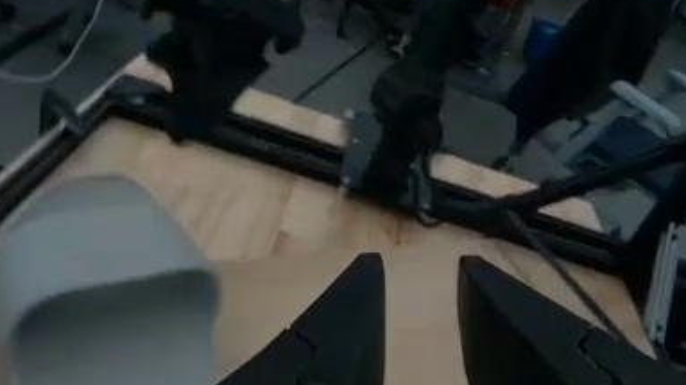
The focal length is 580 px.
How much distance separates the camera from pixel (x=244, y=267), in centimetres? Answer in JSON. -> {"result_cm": 39.7}
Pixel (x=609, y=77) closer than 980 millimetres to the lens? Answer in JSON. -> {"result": false}
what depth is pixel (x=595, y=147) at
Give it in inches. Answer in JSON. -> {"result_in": 89.6}
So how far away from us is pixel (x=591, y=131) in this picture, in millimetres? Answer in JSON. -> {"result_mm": 2258}
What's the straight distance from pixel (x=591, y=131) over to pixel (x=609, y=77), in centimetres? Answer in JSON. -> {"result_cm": 28.0}
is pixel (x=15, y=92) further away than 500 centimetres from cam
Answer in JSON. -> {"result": false}
